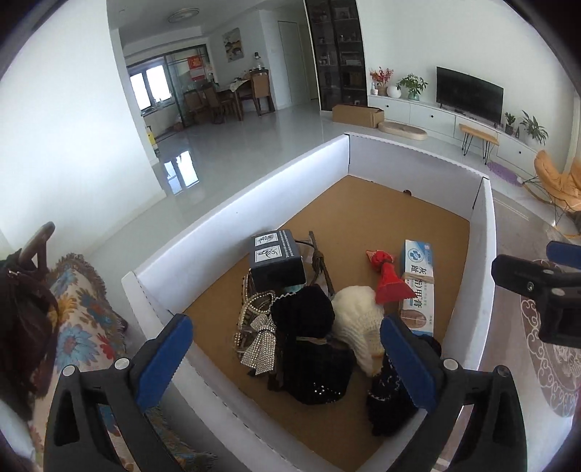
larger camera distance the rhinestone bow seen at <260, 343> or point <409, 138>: point <409, 138>
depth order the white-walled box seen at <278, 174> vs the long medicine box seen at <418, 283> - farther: white-walled box
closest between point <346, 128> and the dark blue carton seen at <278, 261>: dark blue carton seen at <278, 261>
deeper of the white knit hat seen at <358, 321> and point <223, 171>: point <223, 171>
